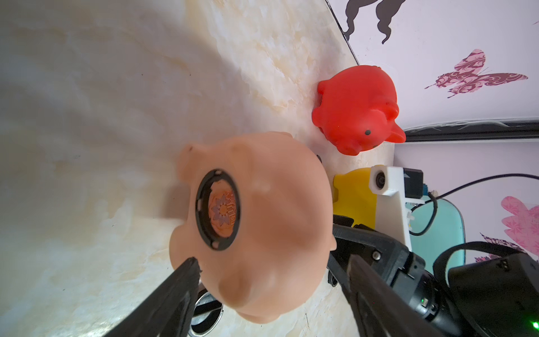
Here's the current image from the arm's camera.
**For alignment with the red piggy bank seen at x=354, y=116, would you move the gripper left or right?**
Right.

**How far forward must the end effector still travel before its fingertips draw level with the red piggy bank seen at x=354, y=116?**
176 mm.

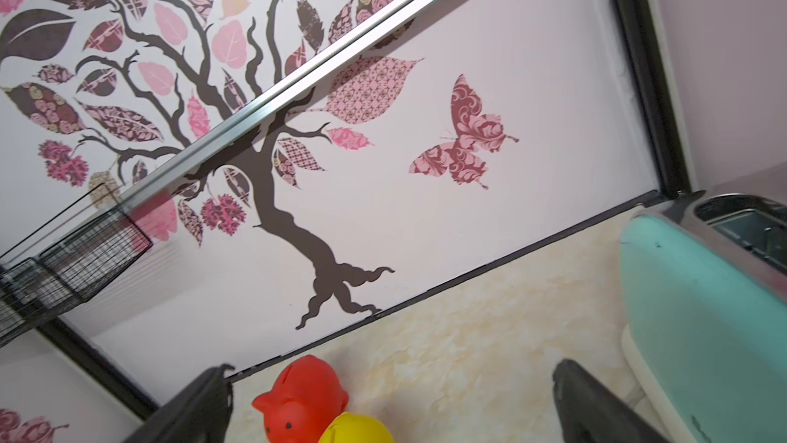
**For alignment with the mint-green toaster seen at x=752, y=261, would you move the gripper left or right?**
Right.

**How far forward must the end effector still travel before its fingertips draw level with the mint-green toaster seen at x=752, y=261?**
90 mm.

